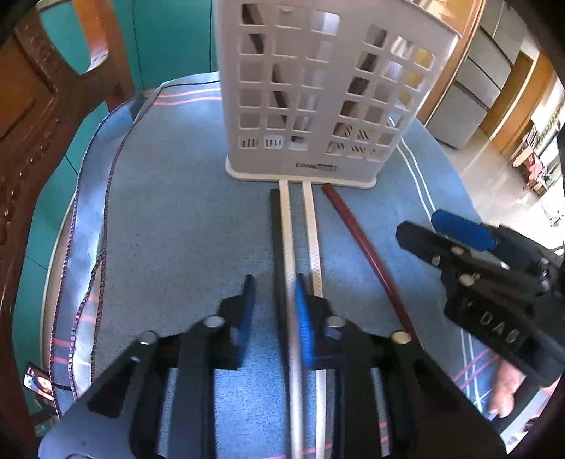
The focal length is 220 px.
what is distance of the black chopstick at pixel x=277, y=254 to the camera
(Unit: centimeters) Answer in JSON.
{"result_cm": 13.4}
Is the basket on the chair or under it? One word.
On
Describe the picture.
Black robotic grippers reach toward several thin sticks lying on a blue cushioned seat, in front of a white lattice basket.
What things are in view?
Thin sticks, white basket, blue cushion, carved wood, black grippers
